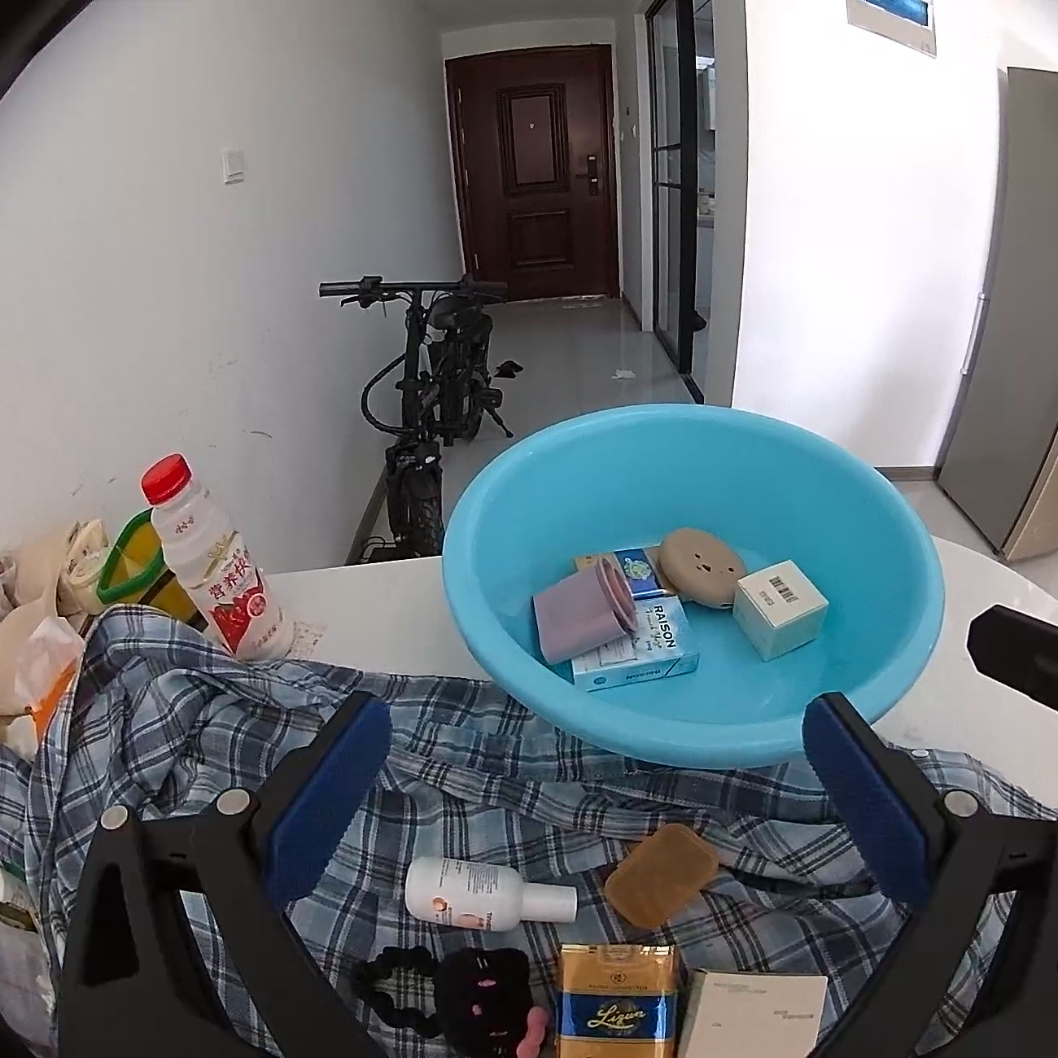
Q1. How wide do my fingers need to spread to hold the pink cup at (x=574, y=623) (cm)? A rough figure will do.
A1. 7 centimeters

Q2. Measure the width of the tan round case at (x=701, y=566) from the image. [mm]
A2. 72 millimeters

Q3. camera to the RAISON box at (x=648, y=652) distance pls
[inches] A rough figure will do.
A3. 13 inches

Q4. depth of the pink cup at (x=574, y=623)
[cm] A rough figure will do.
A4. 32 centimeters

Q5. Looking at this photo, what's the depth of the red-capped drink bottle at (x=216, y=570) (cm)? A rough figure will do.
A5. 28 centimeters

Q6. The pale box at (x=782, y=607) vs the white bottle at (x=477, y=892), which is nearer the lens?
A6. The white bottle

